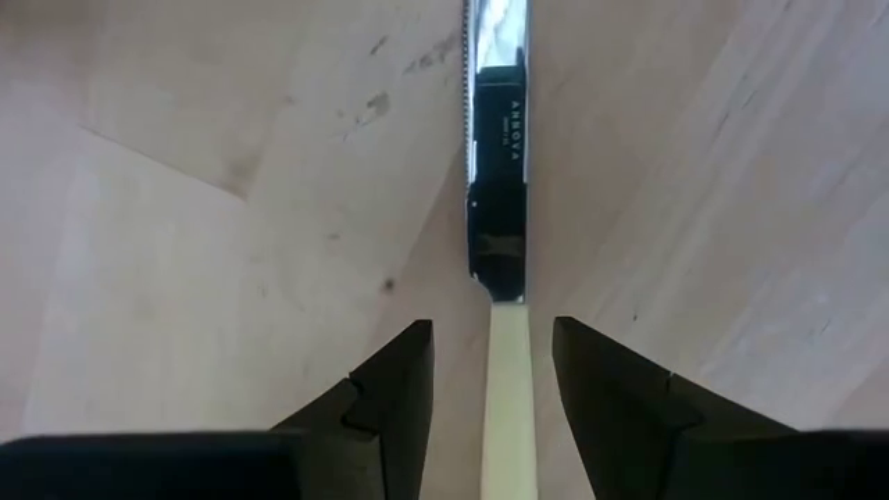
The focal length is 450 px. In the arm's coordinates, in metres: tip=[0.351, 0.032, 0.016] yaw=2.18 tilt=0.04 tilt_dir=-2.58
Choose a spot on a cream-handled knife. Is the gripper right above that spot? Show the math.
Cream-handled knife: at (502, 209)
Spot straight below the gripper: (484, 307)
Gap right in the image ~ 0.004 m
Gap up in the image ~ 0.028 m
Image right, in the arm's axes = (cos(yaw), sin(yaw)) = (cos(2.18), sin(2.18)) = (-0.572, 0.820)
Image up, in the arm's axes = (-sin(yaw), cos(yaw)) = (-0.820, -0.572)
Move = gap right * image right + gap up * image up = 0.004 * (-0.572, 0.820) + 0.028 * (-0.820, -0.572) = (-0.025, -0.013) m
Target = tip + move = (0.351, 0.032) + (-0.025, -0.013) = (0.326, 0.019) m
Distance to move = sqrt((-0.025)**2 + (-0.013)**2) = 0.028 m
Lined up (within 0.02 m)? 0.028 >= 0.02, so no
